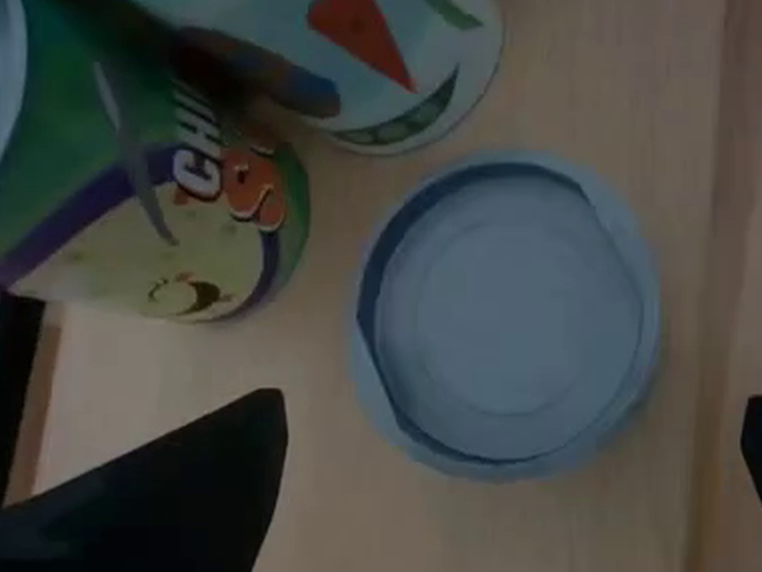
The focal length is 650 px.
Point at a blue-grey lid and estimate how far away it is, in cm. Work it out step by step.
Location: (505, 347)
Edge pixels: (505, 155), (505, 477)
Apparent span = 477 - 155 = 322 px
Real span ≈ 6.2 cm
Distance from the camera = focal length * real span / apparent span = 650 * 6.2 / 322 = 12.5 cm
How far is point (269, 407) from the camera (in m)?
0.10
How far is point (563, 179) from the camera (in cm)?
12.6
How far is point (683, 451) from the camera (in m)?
0.14
